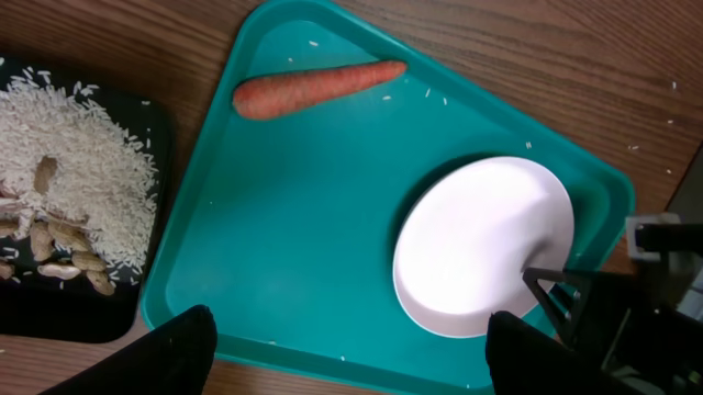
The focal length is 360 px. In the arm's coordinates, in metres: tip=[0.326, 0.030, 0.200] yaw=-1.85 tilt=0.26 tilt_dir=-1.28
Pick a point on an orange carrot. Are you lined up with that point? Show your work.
Orange carrot: pixel (277, 94)
Spot straight below the gripper: (294, 163)
Gap right in the picture ≈ -0.011 m
Gap up in the picture ≈ 0.054 m
Picture right, in the arm's axes = (cos(yaw), sin(yaw)) = (cos(-1.85), sin(-1.85)) = (-0.276, -0.961)
Picture up, in the arm's axes = (-sin(yaw), cos(yaw)) = (0.961, -0.276)
Move = gap right · picture right + gap up · picture up = -0.011 · (-0.276, -0.961) + 0.054 · (0.961, -0.276) = (0.055, -0.004) m
New position = tip + move = (0.326, 0.030) + (0.055, -0.004) = (0.381, 0.026) m
Length of the move = √(0.055² + (-0.004)²) = 0.055 m
Lined up (within 0.02 m)? 0.055 ≥ 0.02, so no
